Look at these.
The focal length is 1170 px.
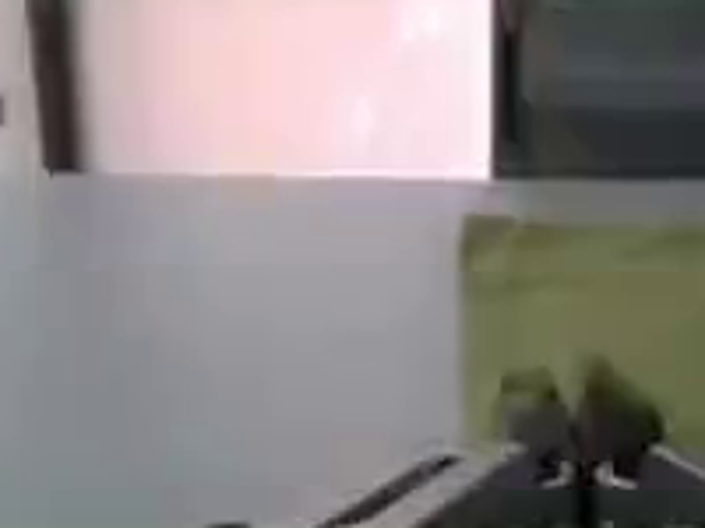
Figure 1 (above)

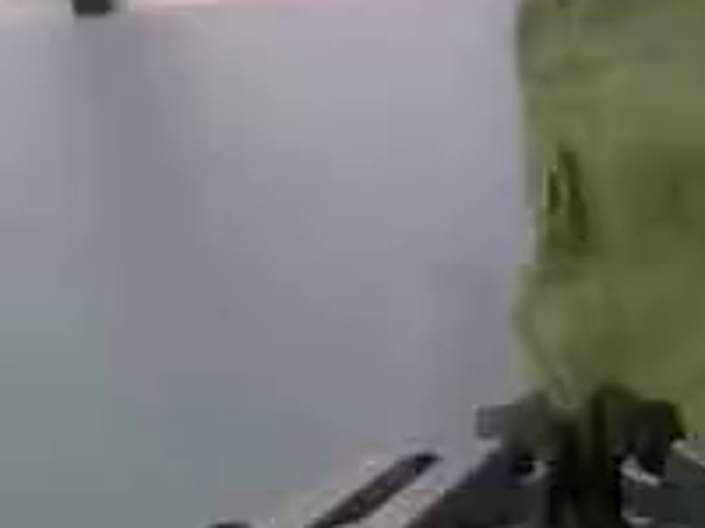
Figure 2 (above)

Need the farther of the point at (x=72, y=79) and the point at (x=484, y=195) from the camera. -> The point at (x=72, y=79)
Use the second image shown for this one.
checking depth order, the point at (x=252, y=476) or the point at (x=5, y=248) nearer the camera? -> The point at (x=252, y=476)
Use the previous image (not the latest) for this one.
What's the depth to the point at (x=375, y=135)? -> 1.80 m
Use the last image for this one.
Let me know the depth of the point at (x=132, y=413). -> 0.27 m
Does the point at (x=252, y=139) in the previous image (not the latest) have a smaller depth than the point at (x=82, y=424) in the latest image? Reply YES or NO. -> NO
